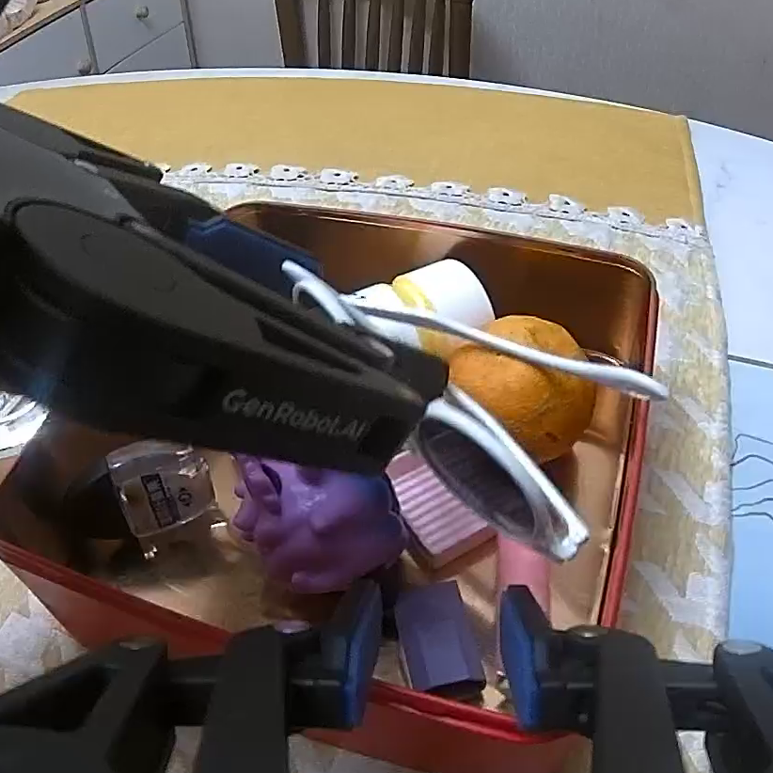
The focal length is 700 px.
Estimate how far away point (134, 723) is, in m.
0.070
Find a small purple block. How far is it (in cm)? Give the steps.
Pixel: (438, 645)
Opposite edges: (400, 651), (476, 636)
Span in pixels = sqrt((476 - 400)**2 + (651 - 636)**2) = 77 px
Physical span ~ 2.3 cm
Depth = focal length * physical span / span in pixels = 700 * 2.3 / 77 = 20.9 cm
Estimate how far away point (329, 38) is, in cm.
111.4
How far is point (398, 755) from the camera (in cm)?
18.5
